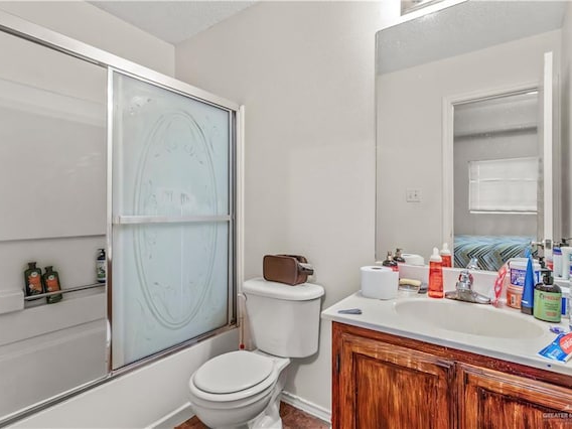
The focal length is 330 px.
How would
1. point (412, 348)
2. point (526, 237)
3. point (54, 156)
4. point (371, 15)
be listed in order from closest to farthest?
point (412, 348)
point (526, 237)
point (371, 15)
point (54, 156)

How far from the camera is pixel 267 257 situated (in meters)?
1.82

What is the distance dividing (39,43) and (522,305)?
6.73ft

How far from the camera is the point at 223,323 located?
2.11 metres

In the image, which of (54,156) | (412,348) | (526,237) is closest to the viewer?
(412,348)

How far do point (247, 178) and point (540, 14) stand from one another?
1.58 m

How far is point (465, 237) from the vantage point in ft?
4.63

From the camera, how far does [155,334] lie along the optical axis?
1.72 meters

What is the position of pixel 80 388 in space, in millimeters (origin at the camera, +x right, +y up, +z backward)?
(-906, -764, -1410)

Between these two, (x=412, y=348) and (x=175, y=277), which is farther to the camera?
(x=175, y=277)

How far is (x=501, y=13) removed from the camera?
1330 mm

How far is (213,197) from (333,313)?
1.14m

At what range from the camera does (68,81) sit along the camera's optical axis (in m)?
1.95

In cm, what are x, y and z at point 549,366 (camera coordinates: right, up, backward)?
(64, -37, -81)

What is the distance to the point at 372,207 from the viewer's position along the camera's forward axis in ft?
5.40

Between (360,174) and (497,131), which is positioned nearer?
(497,131)

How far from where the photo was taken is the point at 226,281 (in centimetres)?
214

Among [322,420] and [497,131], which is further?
[322,420]

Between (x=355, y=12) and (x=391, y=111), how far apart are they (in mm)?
556

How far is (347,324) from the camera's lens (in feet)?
3.78

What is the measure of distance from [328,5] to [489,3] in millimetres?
765

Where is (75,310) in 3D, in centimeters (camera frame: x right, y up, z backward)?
(-133, -60, -201)

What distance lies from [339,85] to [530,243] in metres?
1.12
